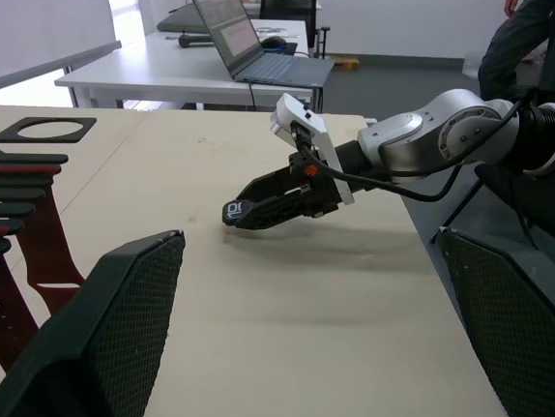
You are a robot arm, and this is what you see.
camera distance the surface at (384, 387) minus the surface at (520, 386) - 0.18 m.
depth order the surface at (329, 264) vs the surface at (200, 372) - farther - The surface at (329, 264).
the surface at (254, 310) camera distance - 0.31 m.
the surface at (330, 345) z distance from camera - 0.28 m.
